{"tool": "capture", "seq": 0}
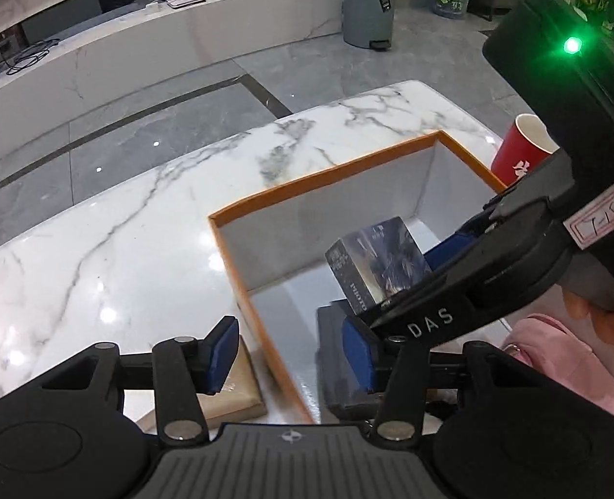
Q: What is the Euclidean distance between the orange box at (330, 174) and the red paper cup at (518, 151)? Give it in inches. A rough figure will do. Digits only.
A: 9
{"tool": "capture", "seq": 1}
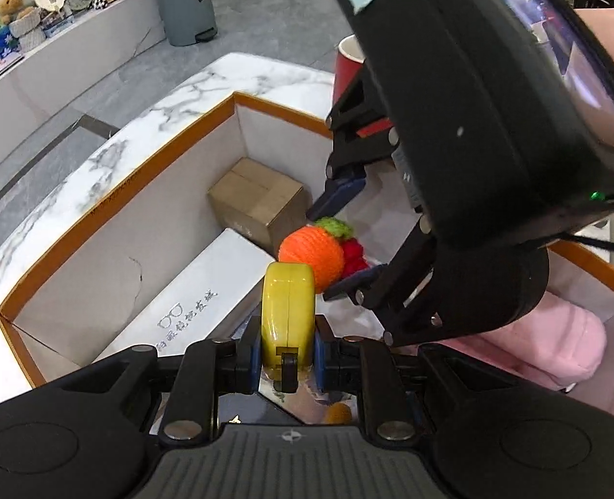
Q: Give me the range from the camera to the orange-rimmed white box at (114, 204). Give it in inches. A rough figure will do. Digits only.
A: 7
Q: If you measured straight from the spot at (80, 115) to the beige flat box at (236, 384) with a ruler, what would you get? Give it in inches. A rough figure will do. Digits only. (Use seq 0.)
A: 58
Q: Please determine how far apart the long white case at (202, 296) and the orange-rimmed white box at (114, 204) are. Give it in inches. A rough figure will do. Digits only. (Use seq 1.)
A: 3
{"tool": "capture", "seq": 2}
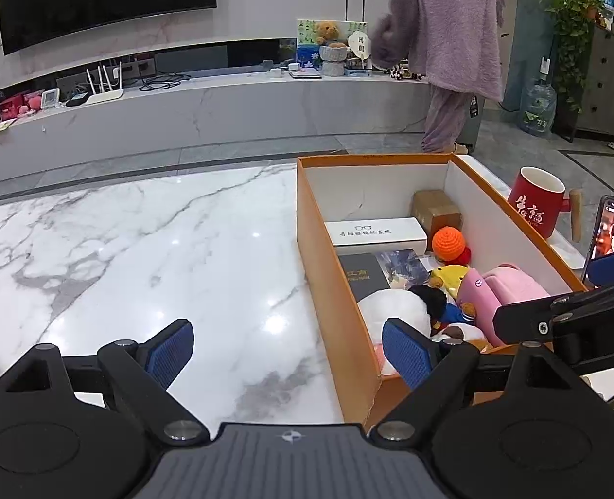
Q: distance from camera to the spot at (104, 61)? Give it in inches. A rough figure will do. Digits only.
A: 58
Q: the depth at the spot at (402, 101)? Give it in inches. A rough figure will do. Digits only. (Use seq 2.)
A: 68
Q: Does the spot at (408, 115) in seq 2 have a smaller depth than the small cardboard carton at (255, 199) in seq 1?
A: No.
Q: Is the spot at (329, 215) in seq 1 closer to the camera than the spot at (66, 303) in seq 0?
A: Yes.
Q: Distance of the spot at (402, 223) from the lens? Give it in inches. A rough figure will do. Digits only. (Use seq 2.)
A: 16
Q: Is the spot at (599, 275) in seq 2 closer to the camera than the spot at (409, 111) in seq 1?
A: No.
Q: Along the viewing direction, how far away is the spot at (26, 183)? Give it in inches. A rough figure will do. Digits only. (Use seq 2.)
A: 56
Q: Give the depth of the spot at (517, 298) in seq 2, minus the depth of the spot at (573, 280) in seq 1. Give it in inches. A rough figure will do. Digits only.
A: 4
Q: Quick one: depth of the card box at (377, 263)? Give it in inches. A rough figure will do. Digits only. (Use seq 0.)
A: 9
